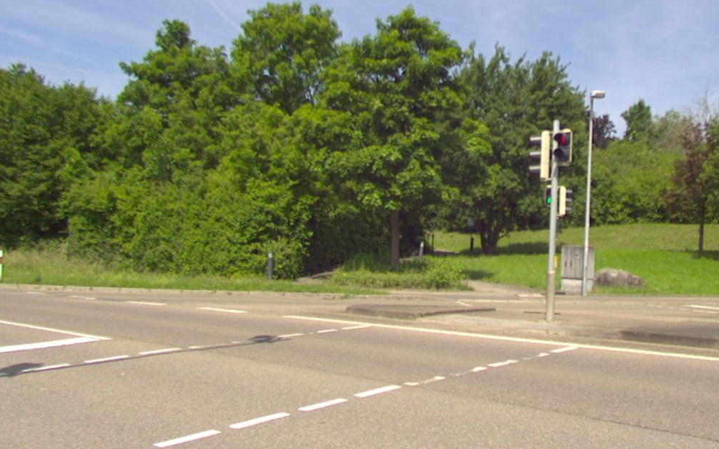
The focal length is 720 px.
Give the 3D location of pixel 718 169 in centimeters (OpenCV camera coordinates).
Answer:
(1742, -263, 3331)

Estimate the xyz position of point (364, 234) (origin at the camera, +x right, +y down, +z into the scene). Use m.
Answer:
(0.33, 0.55, 40.29)

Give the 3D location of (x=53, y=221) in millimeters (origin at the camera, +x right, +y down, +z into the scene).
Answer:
(-16509, -143, 41216)

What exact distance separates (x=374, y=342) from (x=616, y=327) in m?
4.33

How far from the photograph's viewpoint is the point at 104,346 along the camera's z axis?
1049cm

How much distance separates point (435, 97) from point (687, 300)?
1075cm

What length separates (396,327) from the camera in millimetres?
12336

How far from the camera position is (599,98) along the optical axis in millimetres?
22474

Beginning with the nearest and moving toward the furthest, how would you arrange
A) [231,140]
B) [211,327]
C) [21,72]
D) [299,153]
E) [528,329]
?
[528,329] → [211,327] → [299,153] → [231,140] → [21,72]

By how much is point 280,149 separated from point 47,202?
15350mm

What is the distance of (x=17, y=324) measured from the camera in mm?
13445

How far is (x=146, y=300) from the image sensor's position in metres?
19.6

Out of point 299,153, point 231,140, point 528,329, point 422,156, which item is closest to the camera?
point 528,329

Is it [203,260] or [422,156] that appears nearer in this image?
[422,156]

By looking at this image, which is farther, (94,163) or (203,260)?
(94,163)

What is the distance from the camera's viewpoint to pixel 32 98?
4130 cm

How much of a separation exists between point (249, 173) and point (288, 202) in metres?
1.94

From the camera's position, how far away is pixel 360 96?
83.7 ft

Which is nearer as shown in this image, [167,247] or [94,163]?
[167,247]

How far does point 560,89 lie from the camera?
41175 millimetres

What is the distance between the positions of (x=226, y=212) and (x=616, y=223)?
3612 centimetres

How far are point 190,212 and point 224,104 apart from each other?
34.1 feet

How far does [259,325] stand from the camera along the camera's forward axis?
42.5 feet
